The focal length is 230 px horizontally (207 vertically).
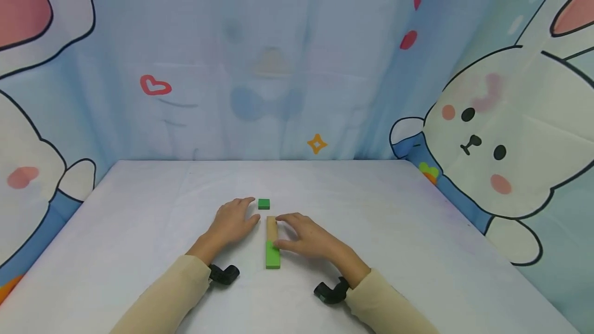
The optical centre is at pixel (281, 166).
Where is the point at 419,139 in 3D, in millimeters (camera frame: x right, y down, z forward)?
(486, -107, 801)

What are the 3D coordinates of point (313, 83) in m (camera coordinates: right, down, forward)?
(0.084, -0.247, 0.607)

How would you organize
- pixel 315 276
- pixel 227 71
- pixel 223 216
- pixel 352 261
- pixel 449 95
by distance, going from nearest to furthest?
pixel 352 261, pixel 315 276, pixel 223 216, pixel 227 71, pixel 449 95

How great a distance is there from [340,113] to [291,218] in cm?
39.4

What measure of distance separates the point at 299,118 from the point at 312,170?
0.636ft

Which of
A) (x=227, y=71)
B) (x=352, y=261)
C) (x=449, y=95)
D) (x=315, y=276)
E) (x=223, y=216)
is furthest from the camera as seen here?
(x=449, y=95)

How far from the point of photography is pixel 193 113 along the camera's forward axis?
2.098 feet

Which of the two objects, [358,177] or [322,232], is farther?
[358,177]

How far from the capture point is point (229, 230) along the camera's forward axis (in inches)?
18.12

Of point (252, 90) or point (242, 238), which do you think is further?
point (252, 90)

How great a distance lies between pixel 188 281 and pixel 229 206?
20.5 cm

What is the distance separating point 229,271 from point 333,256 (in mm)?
197

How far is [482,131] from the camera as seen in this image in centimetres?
59.1

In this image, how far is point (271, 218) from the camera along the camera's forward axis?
56.2 centimetres

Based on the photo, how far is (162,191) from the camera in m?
0.613

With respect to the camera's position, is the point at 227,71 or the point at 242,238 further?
the point at 227,71

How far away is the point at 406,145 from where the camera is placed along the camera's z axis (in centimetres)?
81.7

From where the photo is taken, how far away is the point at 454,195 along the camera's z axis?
0.664 meters

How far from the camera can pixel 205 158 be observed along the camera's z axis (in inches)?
29.84

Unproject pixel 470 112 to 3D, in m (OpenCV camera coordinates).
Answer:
(0.520, -0.166, 0.625)

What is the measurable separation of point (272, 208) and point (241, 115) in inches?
12.08

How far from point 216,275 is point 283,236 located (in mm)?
171

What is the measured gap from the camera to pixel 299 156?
2.591 ft
